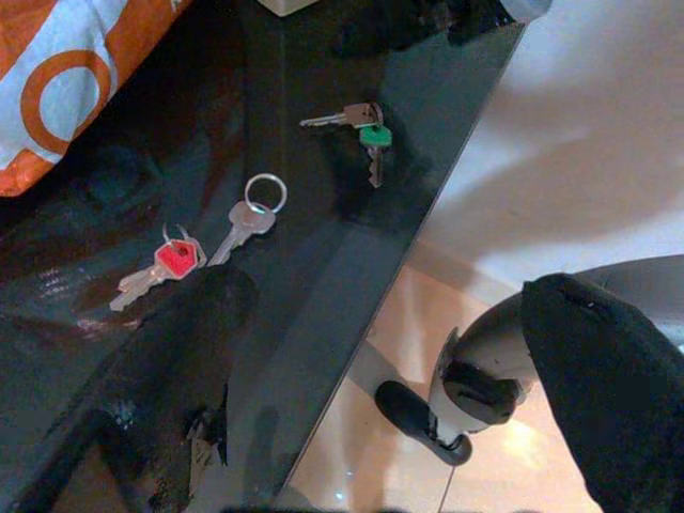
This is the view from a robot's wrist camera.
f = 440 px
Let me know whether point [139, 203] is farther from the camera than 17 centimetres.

Yes

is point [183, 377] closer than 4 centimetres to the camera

No

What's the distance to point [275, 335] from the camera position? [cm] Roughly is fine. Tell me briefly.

The depth is 22 centimetres.

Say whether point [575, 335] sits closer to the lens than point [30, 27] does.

Yes

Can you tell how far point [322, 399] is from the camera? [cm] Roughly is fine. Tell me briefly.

Around 21 centimetres.

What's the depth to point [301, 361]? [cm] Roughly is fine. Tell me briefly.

22 centimetres.

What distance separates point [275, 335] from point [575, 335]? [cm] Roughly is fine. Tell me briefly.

Around 16 centimetres, point to point.

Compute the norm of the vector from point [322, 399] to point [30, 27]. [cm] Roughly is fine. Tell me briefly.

About 22 centimetres.

